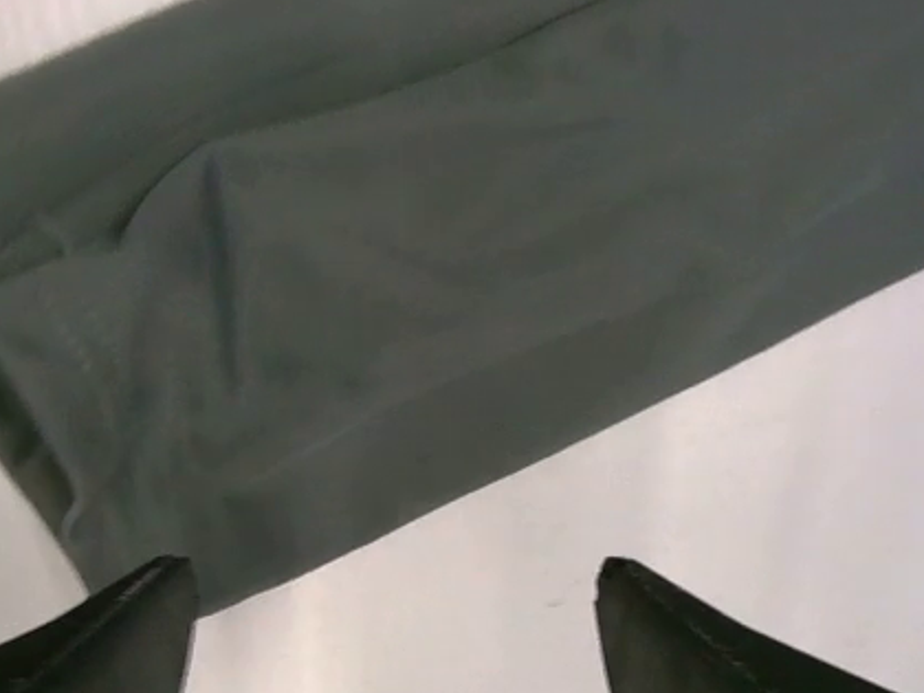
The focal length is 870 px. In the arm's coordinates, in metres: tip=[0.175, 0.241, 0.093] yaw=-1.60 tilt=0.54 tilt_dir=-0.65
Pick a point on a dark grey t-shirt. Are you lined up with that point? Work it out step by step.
Dark grey t-shirt: at (465, 216)
Going straight down, the gripper lands at: (279, 393)
Offset right in the image: about 0.052 m
Offset up in the image: about 0.044 m
Image right, in the arm's axes = (cos(yaw), sin(yaw)) = (cos(-1.60), sin(-1.60)) = (-0.029, -1.000)
Image up, in the arm's axes = (-sin(yaw), cos(yaw)) = (1.000, -0.029)
Move = offset right * image right + offset up * image up = 0.052 * (-0.029, -1.000) + 0.044 * (1.000, -0.029) = (0.042, -0.053) m
New position = tip + move = (0.175, 0.241) + (0.042, -0.053) = (0.217, 0.188) m
Length of the move = sqrt(0.042^2 + (-0.053)^2) = 0.068 m
Lined up (within 0.02 m)? 0.068 >= 0.02, so no
